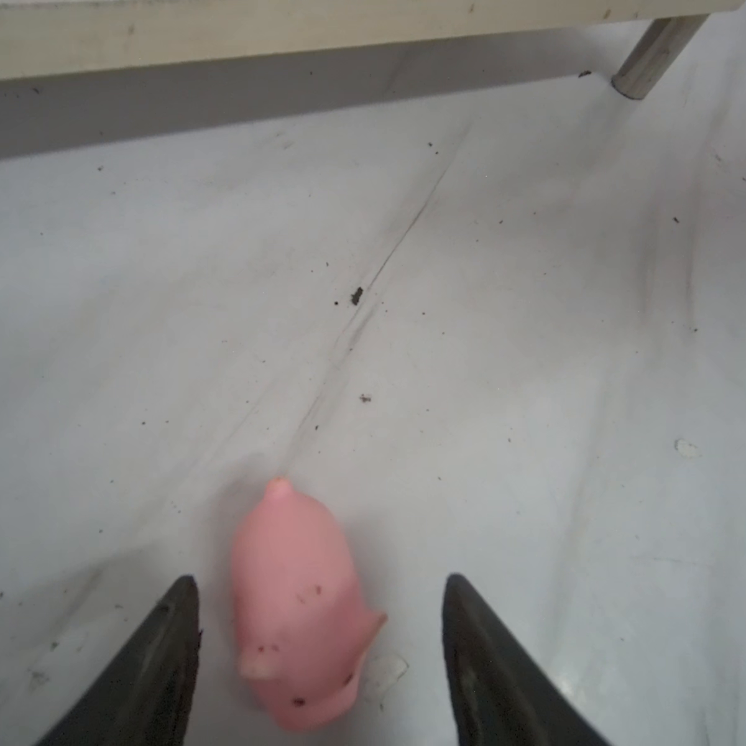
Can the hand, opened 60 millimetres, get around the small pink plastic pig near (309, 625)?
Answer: yes
